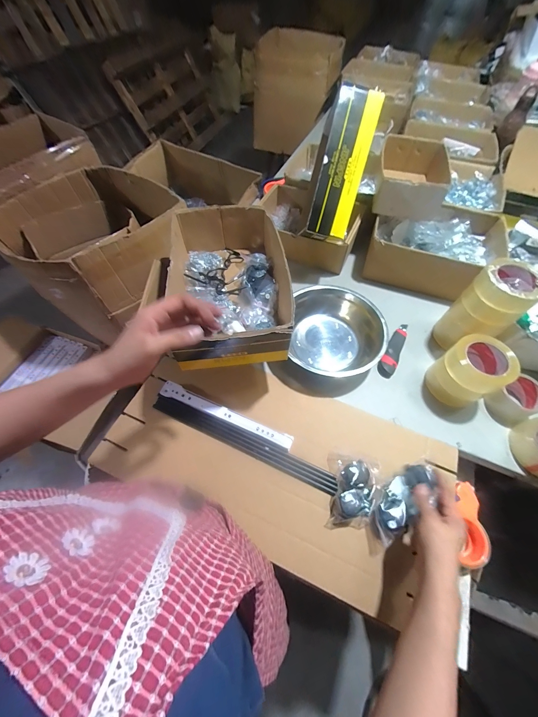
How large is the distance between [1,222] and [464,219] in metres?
1.32

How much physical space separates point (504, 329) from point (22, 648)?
2.676 ft

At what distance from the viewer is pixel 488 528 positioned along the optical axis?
792 mm

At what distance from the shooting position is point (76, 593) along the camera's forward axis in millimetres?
190

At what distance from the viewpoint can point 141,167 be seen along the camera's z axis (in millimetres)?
974

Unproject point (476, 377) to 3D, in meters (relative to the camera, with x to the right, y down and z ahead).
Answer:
(0.407, 0.037, 0.521)

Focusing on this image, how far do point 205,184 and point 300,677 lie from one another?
2.03 m

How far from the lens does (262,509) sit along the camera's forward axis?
1.634ft

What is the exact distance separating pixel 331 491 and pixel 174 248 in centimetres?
56.4

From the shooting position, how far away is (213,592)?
8.74 inches

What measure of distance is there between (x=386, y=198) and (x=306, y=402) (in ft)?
1.84

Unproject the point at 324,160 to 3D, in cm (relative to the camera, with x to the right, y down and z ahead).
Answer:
(12.4, -43.9, 58.8)

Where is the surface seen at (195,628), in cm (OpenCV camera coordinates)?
(-5.2, 19.2, 18.8)

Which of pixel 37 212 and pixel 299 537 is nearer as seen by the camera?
pixel 299 537

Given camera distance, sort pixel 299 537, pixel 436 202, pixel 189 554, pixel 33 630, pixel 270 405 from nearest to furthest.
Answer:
pixel 33 630 → pixel 189 554 → pixel 299 537 → pixel 270 405 → pixel 436 202

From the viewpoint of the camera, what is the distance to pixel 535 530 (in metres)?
0.70

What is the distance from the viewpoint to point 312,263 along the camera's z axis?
2.559 ft

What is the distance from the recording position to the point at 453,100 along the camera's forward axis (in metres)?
1.19

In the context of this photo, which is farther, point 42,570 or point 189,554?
point 189,554

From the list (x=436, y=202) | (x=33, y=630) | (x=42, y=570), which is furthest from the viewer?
(x=436, y=202)

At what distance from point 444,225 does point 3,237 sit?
1.29m

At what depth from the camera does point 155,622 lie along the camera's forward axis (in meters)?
0.18

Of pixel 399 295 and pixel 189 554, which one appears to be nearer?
pixel 189 554
